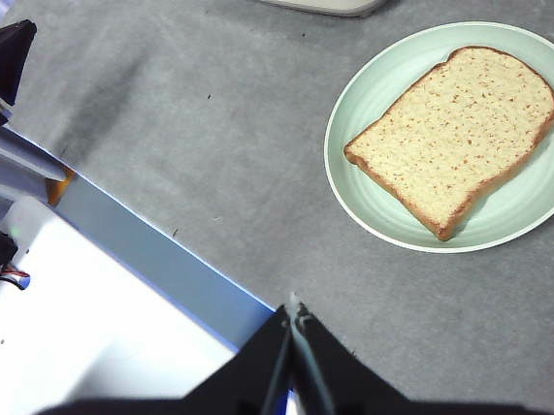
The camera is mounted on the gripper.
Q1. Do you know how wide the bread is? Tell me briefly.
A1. Width-wise, the bread comes in at 14.1cm.

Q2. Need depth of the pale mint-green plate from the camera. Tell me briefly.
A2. Along the camera's viewing axis, the pale mint-green plate is 32.1cm out.

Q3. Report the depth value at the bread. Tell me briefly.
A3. The depth of the bread is 34.0cm.

